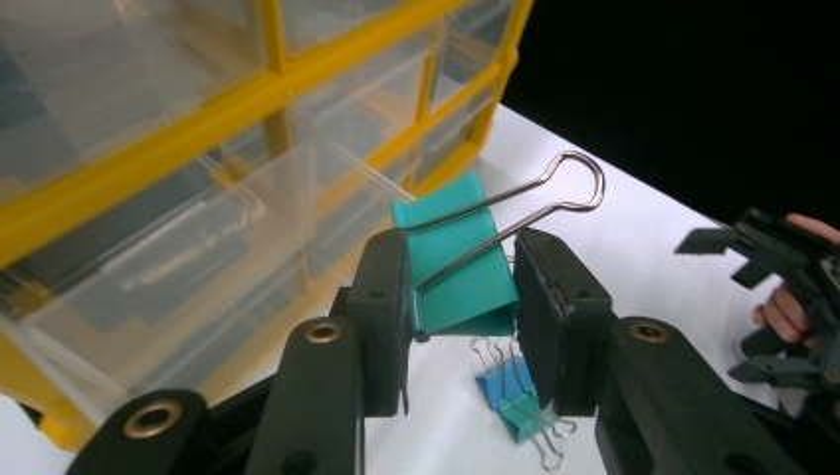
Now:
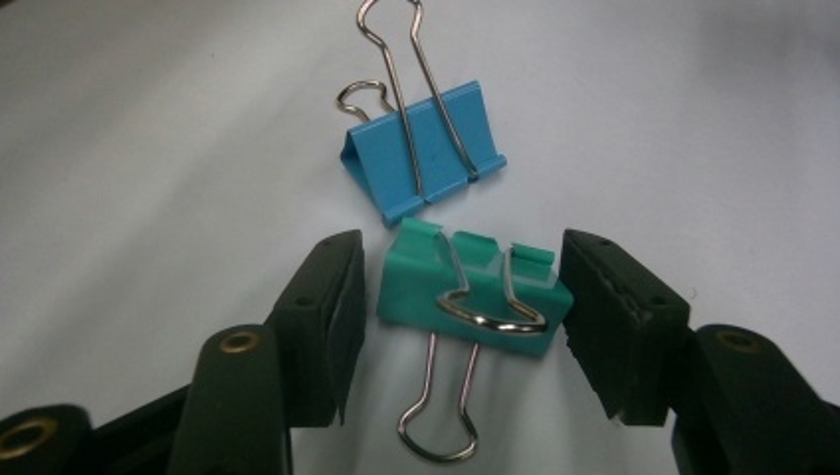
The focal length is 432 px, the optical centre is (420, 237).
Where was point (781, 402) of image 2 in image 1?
on the gripper
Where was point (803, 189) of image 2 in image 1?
hidden
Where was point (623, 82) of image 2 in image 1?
hidden
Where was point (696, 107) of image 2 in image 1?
hidden
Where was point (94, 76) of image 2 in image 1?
hidden
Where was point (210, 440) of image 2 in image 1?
on the gripper
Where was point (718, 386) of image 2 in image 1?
on the gripper
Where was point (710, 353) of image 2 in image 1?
on the gripper
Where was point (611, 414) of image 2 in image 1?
on the gripper
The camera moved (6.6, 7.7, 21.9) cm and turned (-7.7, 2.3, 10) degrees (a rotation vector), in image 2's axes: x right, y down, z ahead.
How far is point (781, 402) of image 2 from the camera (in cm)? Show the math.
Match in image 1: it moves with the camera, so can't triangulate
Estimated depth ≈ 5.3 cm
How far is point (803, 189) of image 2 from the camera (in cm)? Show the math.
Match in image 1: hidden, so can't triangulate
Estimated depth ≈ 14.8 cm
